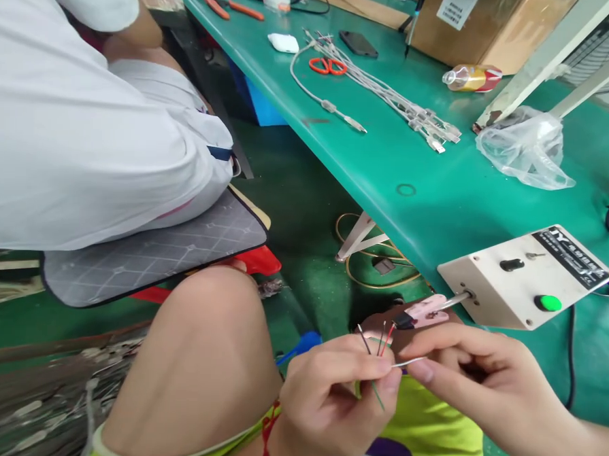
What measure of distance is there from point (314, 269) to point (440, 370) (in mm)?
927

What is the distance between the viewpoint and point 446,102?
52.0 cm

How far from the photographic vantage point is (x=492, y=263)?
156 mm

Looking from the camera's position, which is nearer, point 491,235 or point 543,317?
point 543,317

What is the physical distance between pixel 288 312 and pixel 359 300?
313mm

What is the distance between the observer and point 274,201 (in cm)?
125.9

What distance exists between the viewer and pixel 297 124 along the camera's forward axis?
1.216ft

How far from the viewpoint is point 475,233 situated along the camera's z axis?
0.247m

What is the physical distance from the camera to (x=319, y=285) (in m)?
0.980

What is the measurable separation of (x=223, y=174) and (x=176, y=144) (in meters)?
0.109

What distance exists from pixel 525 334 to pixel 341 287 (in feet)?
2.673

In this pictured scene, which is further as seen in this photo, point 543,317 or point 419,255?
point 419,255

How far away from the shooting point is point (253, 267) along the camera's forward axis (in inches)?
37.08

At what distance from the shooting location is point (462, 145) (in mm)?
357

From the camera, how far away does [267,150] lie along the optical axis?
4.383 feet

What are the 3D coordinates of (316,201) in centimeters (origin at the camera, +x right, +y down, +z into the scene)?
(7.2, -19.0, 120.6)

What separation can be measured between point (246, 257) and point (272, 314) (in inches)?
13.96

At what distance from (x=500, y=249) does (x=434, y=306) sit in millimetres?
102

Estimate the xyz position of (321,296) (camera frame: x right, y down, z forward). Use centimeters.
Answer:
(7.5, 40.2, 94.8)

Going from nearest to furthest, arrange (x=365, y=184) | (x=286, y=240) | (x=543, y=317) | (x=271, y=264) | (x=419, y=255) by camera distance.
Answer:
(x=543, y=317)
(x=419, y=255)
(x=365, y=184)
(x=271, y=264)
(x=286, y=240)

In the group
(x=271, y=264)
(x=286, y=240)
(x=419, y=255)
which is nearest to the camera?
(x=419, y=255)

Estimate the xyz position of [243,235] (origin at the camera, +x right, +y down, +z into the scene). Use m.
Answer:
(-0.132, 0.023, 0.554)

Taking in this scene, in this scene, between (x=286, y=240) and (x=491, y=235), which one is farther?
(x=286, y=240)
